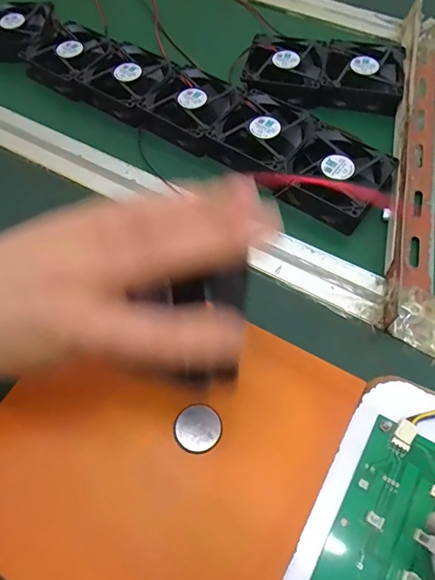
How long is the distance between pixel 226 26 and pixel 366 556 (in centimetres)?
65.5

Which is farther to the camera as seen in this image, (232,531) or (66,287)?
(232,531)

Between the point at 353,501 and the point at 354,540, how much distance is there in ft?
0.067

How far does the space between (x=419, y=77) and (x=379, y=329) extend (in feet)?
0.972

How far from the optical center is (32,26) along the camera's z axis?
505 millimetres

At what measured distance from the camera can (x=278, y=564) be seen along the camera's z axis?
9.50 inches

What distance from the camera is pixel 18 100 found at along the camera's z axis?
0.533 meters

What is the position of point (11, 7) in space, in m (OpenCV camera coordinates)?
(-0.239, -0.328, 0.504)

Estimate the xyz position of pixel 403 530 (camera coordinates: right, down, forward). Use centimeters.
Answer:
(10.5, 13.6, 24.5)

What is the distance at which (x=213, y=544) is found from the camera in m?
0.252

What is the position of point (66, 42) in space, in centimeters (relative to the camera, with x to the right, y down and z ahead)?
(-16.2, -26.5, 46.4)

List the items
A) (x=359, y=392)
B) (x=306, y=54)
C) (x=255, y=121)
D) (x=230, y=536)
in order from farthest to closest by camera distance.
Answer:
(x=306, y=54)
(x=255, y=121)
(x=359, y=392)
(x=230, y=536)

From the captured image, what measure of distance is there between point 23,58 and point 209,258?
43.8 cm

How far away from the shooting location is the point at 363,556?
24.1 centimetres

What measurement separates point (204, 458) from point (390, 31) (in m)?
0.506

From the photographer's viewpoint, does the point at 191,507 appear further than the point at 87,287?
Yes

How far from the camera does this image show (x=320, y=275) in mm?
349

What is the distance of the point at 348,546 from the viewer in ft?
0.799

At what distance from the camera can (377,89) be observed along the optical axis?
1.409 ft

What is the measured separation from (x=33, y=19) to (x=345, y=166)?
404 millimetres

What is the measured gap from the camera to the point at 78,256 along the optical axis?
189mm

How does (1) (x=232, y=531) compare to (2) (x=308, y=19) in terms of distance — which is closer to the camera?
(1) (x=232, y=531)

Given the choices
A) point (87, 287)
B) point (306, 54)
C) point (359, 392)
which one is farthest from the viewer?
point (306, 54)
